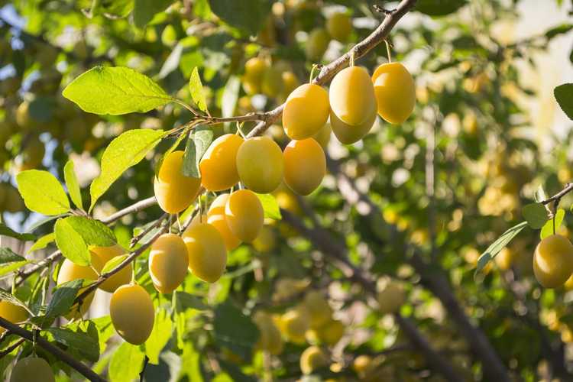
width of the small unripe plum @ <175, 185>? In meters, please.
Roughly 0.024 m.
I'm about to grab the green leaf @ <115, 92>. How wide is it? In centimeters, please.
Around 2.5 cm, I'd say.
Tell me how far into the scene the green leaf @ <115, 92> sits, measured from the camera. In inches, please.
21.3 in, roughly.
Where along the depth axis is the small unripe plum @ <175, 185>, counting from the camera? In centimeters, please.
Looks like 52.9 cm.
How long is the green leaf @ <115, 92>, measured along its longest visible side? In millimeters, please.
That's around 57 mm.
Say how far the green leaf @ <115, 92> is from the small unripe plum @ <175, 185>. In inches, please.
~2.4 in
